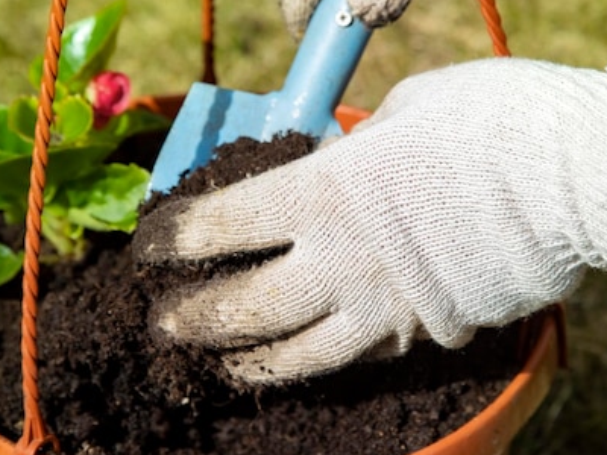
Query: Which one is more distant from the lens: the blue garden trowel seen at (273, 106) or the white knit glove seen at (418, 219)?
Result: blue garden trowel
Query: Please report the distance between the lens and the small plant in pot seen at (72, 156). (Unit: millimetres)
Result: 632
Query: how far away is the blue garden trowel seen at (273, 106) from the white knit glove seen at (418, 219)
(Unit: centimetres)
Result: 12.4
